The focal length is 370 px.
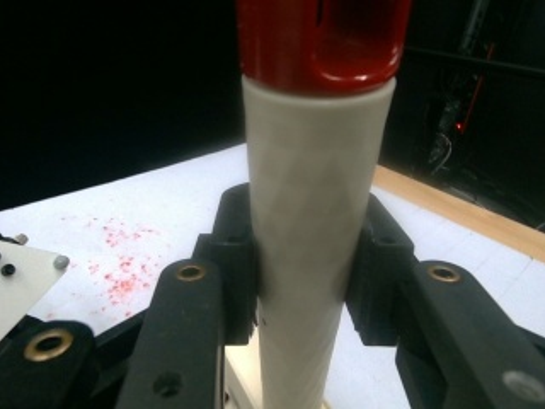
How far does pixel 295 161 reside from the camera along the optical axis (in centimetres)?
6.3

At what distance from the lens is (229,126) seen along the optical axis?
4.549 ft

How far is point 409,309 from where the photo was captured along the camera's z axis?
0.073m

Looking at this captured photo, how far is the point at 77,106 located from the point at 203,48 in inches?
17.48

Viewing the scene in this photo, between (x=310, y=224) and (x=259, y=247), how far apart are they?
16 millimetres

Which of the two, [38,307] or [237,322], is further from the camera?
[38,307]

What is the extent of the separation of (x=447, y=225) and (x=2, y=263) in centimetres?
40.4

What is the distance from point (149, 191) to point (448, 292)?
0.417 m

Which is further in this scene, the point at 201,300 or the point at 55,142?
the point at 55,142

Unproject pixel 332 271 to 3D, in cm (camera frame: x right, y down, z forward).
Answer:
(1.3, 1.5, 8.0)

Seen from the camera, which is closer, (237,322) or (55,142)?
(237,322)

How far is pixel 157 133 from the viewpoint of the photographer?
45.77 inches

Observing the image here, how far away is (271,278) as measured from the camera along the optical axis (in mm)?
83

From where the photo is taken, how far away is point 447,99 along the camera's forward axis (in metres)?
1.738

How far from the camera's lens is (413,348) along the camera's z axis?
7.3cm

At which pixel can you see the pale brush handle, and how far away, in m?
(315, 230), 0.072 m

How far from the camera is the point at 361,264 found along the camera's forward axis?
0.081 metres

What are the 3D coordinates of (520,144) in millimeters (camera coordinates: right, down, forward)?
(1051, -257, 1582)
